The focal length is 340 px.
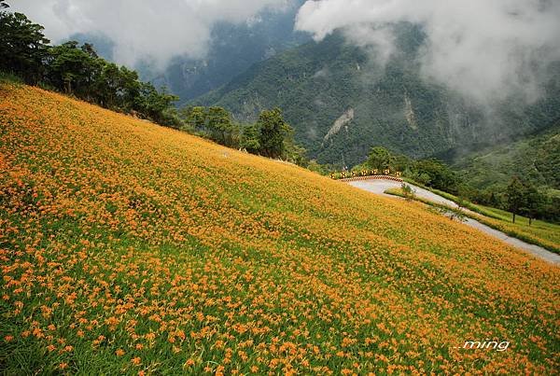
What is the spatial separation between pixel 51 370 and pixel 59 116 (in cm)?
2090

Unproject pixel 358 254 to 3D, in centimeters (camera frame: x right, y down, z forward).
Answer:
(331, 278, 1443)

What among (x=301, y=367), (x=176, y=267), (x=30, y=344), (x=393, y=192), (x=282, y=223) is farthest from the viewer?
(x=393, y=192)

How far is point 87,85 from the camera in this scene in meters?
46.7

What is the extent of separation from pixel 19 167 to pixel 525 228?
48.8m

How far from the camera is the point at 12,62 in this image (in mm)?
37344

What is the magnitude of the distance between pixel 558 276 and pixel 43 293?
23066 mm

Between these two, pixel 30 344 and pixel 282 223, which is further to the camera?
pixel 282 223

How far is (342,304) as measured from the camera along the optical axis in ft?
31.3

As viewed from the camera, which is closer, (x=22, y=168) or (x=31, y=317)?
(x=31, y=317)

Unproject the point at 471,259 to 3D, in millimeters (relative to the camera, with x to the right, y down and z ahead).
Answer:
(10034, 3760, 17969)

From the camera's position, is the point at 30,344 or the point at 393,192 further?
the point at 393,192

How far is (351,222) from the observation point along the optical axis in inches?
766

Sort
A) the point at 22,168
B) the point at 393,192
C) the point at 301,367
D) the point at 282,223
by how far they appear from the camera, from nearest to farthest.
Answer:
the point at 301,367 < the point at 22,168 < the point at 282,223 < the point at 393,192

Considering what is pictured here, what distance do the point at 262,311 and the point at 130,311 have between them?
289 centimetres

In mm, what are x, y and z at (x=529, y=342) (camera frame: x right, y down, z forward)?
(7683, 4768, 10570)

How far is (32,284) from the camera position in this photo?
6383 mm

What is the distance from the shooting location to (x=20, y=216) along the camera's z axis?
9.39 meters

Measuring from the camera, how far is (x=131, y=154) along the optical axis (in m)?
18.8

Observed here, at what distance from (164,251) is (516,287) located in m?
14.8

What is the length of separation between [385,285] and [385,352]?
450 centimetres

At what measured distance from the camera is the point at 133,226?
10727 mm

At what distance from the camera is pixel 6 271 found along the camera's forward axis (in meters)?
6.42
